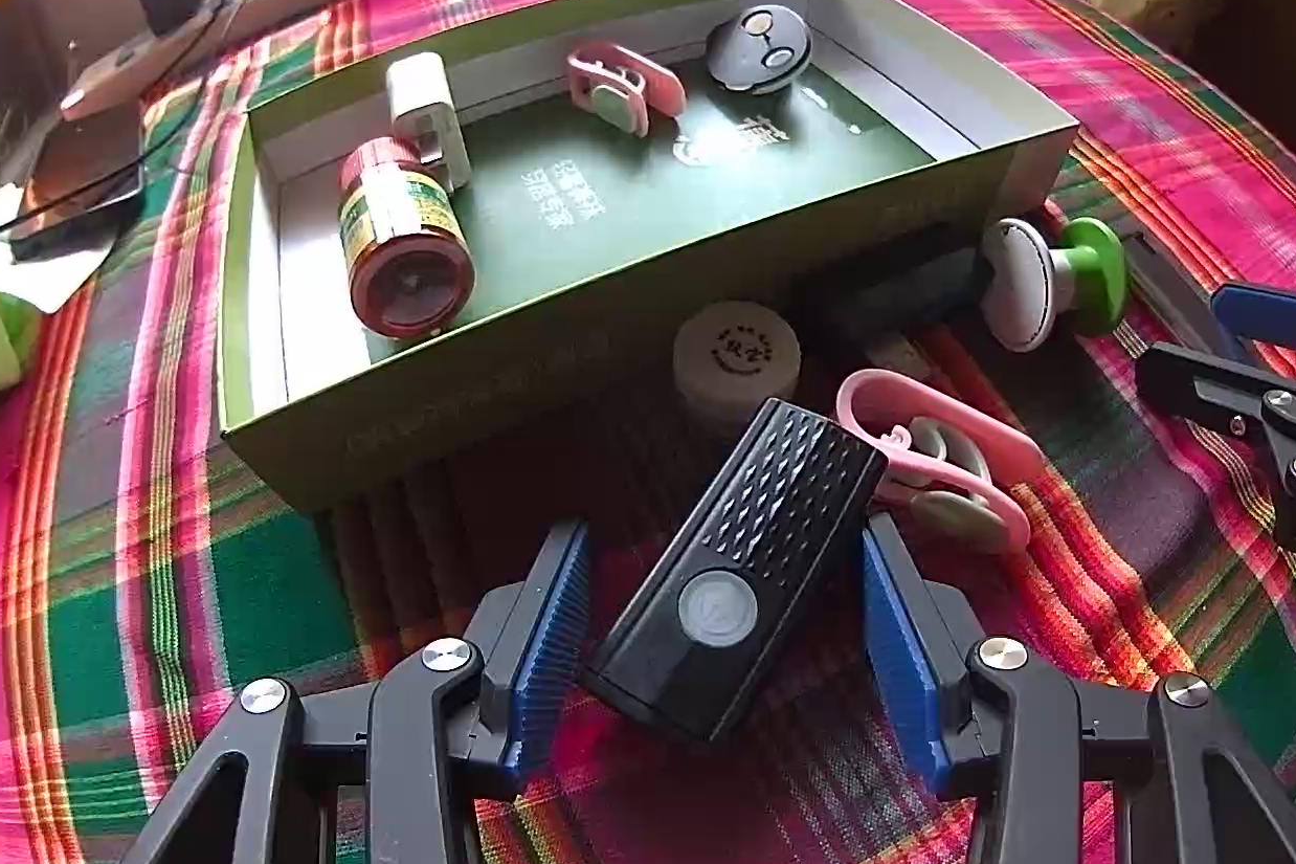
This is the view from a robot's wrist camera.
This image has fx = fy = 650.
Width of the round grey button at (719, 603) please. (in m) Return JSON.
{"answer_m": 0.013}
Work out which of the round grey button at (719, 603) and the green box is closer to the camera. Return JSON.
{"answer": "round grey button"}
